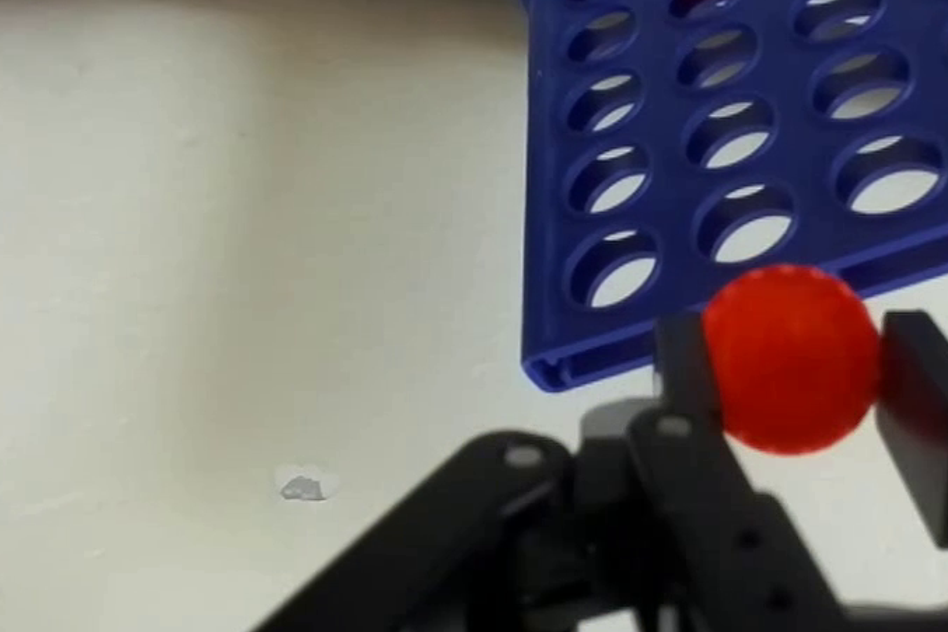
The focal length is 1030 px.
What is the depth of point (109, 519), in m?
0.32
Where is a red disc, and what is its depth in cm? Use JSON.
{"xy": [784, 320], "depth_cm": 16.3}
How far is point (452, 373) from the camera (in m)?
0.38
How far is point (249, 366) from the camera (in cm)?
36.4
